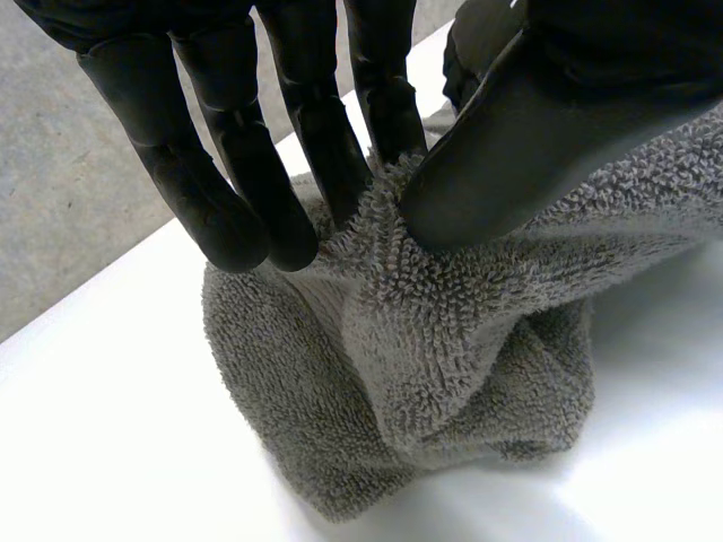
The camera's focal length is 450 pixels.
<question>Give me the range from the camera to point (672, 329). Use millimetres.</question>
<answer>251 millimeters</answer>
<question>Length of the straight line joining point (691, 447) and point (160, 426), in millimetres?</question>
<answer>366 millimeters</answer>
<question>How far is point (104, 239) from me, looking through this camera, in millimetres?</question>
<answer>666 millimeters</answer>
